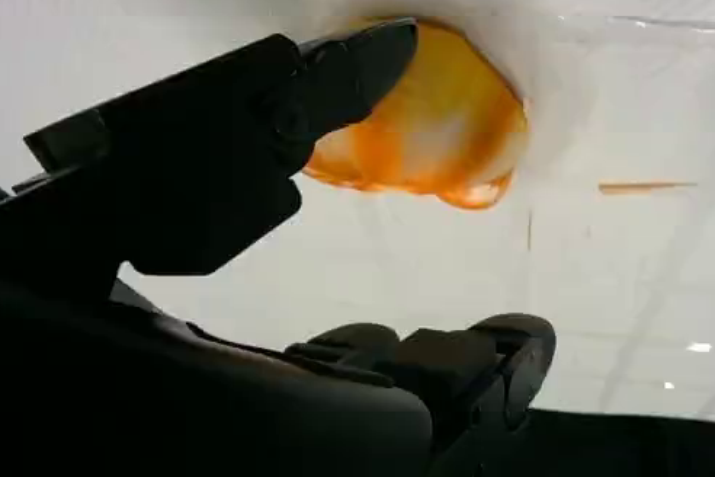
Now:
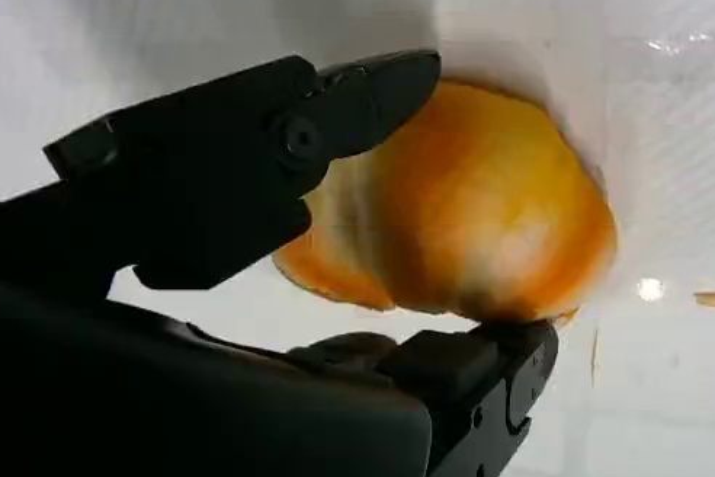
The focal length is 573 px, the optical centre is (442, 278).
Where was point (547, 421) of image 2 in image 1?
[495, 273]
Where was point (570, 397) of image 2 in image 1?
[512, 260]
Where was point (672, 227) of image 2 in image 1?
[581, 138]
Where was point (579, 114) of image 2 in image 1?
[515, 59]
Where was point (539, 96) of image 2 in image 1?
[488, 46]
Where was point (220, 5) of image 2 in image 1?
out of view
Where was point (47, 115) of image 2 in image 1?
[104, 35]
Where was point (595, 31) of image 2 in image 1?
[525, 6]
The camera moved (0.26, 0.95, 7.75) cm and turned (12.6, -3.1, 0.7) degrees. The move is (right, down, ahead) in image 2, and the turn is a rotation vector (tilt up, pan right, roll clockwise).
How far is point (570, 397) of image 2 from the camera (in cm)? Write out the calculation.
In image 1: (512, 260)
Lens distortion: small
Corrected for the turn = (512, 260) rotated by (-12.6, 3.1, -0.7) degrees = (546, 387)
Parallax in x = 546 - 570 = -24 px
Pixels from centre = 546 - 442 = 104 px
Depth = (focal length * move right - pixels from centre * move ahead) / parallax = (573 * 0.26 - 104 * 7.75) / (-24) = (148.98 - 806) / (-24) = -657.02 / (-24) = 27.4 cm
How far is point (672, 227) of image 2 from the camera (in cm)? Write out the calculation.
In image 1: (581, 138)
Lens distortion: small
Corrected for the turn = (581, 138) rotated by (-12.6, 3.1, -0.7) degrees = (609, 264)
Parallax in x = 609 - 672 = -63 px
Pixels from centre = 609 - 442 = 167 px
Depth = (focal length * move right - pixels from centre * move ahead) / parallax = (573 * 0.26 - 167 * 7.75) / (-63) = (148.98 - 1294.25) / (-63) = -1145.27 / (-63) = 18.2 cm
